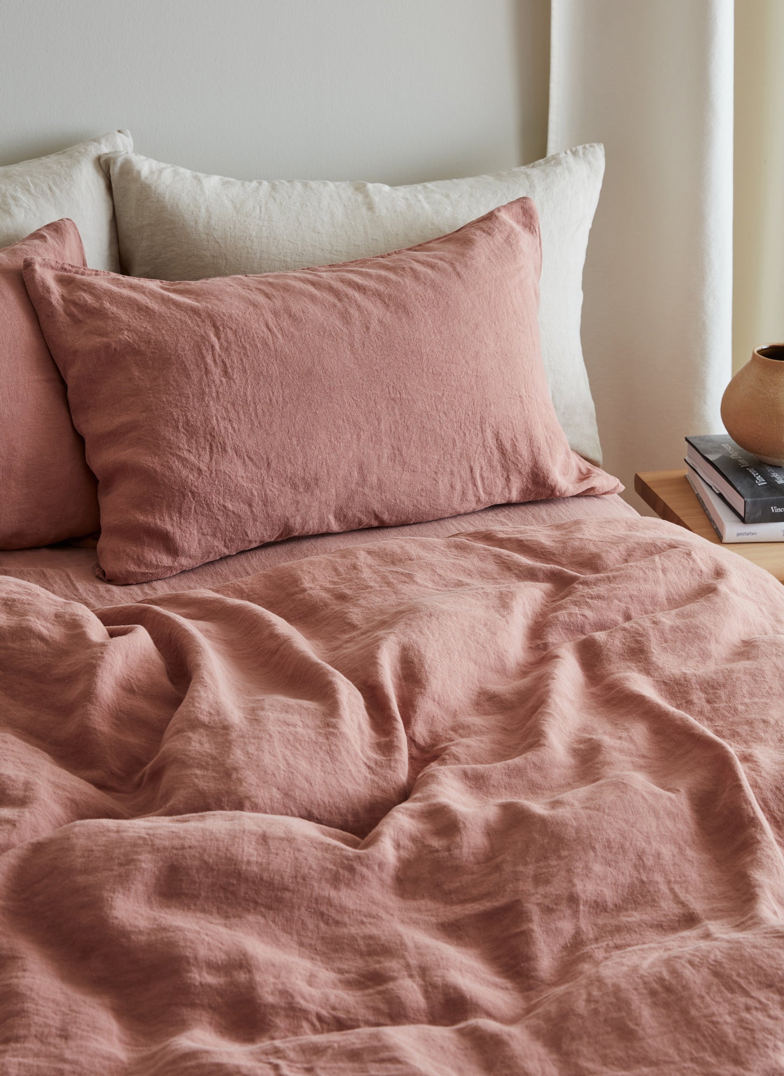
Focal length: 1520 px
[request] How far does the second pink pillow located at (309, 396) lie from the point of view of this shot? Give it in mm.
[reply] 1959 millimetres
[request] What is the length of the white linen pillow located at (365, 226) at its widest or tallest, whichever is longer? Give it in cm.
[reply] 71 centimetres
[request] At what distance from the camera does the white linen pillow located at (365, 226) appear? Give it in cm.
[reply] 231 centimetres
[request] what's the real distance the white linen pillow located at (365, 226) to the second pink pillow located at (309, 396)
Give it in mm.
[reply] 464 millimetres
